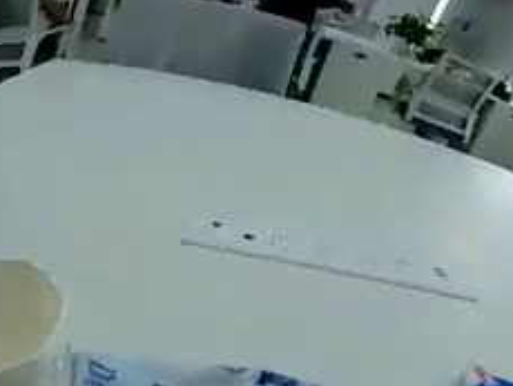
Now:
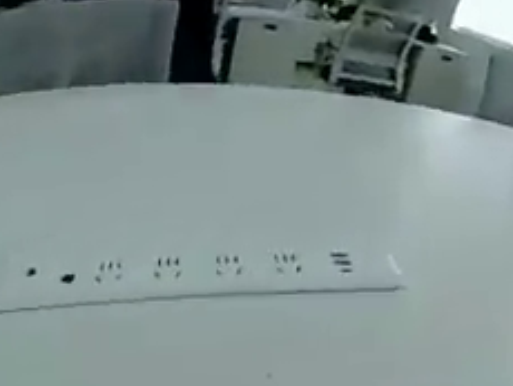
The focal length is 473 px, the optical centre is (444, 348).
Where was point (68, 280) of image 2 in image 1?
[248, 237]
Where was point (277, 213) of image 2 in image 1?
[394, 231]
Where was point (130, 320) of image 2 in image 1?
[300, 275]
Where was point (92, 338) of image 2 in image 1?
[273, 279]
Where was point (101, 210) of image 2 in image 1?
[262, 195]
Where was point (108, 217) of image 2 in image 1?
[269, 201]
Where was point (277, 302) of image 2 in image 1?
[399, 290]
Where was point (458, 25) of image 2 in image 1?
out of view
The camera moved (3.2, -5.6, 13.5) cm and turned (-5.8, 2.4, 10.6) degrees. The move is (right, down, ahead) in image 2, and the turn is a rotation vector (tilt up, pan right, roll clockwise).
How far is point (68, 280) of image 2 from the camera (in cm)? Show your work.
Match in image 1: (248, 237)
Lens distortion: too large to triangulate
Estimated depth ≈ 22.6 cm
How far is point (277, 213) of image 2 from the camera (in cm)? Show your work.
Match in image 1: (394, 231)
Lens distortion: too large to triangulate
Estimated depth ≈ 36.0 cm
